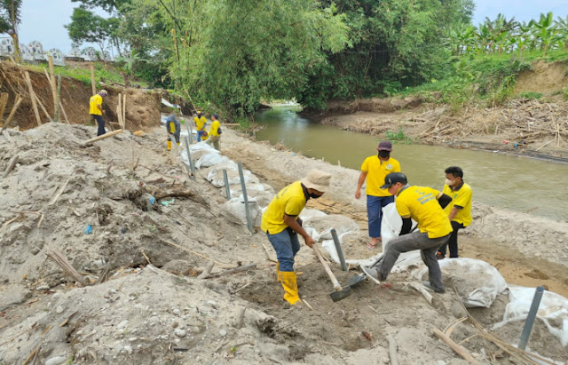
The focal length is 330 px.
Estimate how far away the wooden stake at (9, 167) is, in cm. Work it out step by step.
Edges: (16, 154), (4, 177)
True size ≈ 38.1 cm
Size in the image = sqrt((16 - 4)^2 + (177 - 154)^2) = 26 px
Distance = focal length * true size / size in the image = 330 * 38.1 / 26 = 483.6 cm
